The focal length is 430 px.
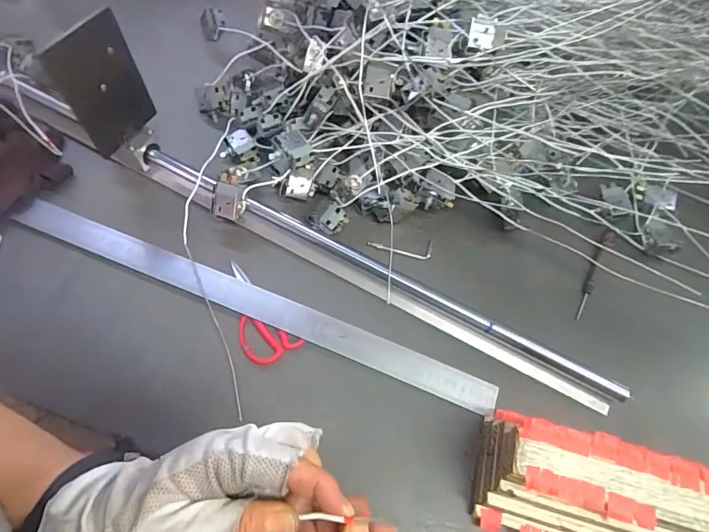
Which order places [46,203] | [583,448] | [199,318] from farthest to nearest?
[46,203] > [199,318] > [583,448]

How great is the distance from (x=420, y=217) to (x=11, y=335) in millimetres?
522

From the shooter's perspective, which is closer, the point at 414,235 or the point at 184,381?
the point at 184,381

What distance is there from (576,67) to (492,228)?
0.738ft

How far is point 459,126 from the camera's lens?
532 millimetres

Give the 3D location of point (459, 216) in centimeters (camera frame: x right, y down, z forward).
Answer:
(14.7, -6.9, 60.6)

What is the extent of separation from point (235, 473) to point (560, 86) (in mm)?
585

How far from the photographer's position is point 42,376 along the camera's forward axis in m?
0.49

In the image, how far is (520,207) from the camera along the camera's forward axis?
1.855 ft

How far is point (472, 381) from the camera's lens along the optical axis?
49.7 cm

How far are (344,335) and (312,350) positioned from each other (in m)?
0.04

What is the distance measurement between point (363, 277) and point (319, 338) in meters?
0.09

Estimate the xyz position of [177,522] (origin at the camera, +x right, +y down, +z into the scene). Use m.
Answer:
(-0.082, 0.119, 0.201)

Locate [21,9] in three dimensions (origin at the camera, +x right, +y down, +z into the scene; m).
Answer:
(-0.621, -0.478, 0.808)

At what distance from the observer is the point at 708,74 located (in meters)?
0.54

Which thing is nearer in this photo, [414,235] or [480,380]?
[480,380]

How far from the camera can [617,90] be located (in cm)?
56.6

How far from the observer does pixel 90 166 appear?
2.056 ft

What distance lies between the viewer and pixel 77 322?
1.699ft

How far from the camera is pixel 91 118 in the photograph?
0.52 m

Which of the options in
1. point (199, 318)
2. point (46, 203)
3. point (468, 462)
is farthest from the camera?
point (46, 203)

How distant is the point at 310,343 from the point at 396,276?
12.9 centimetres

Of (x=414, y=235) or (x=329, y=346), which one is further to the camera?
(x=414, y=235)
